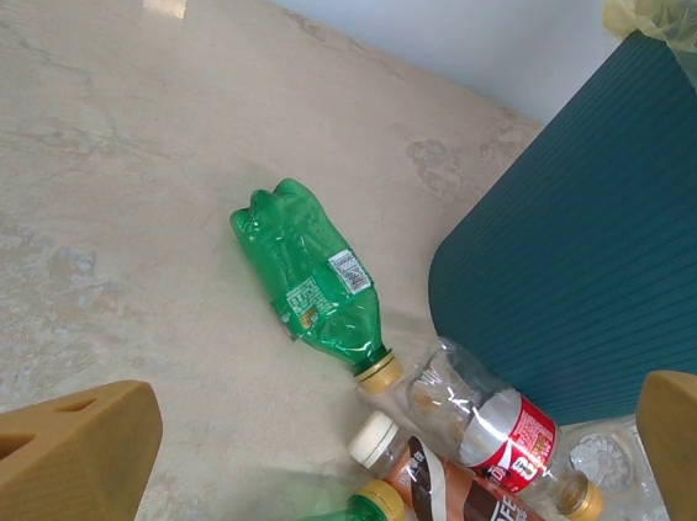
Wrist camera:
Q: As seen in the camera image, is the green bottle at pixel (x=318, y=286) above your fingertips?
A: Yes.
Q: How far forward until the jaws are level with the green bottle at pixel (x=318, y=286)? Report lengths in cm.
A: Roughly 20.5 cm ahead of the tips.
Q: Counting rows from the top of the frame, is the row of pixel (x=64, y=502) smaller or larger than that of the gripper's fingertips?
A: The row number is larger for pixel (x=64, y=502).
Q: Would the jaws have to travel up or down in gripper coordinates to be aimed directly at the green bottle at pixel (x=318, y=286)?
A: It's down.
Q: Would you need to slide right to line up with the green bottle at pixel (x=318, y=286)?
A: no
